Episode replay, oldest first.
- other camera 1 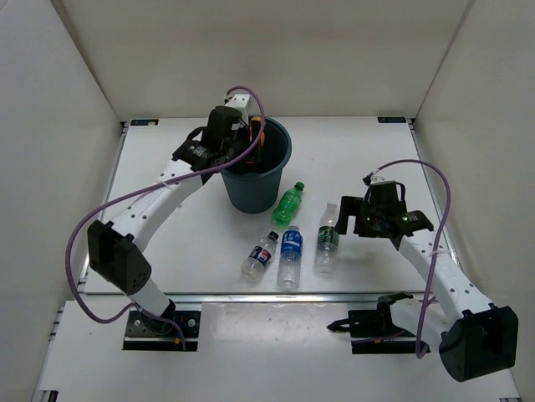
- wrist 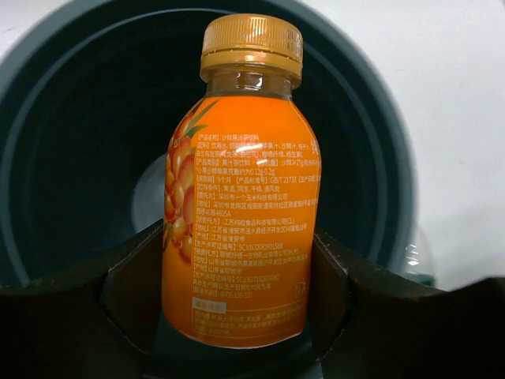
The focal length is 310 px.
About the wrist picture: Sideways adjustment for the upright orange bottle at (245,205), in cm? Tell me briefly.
0.5 cm right.
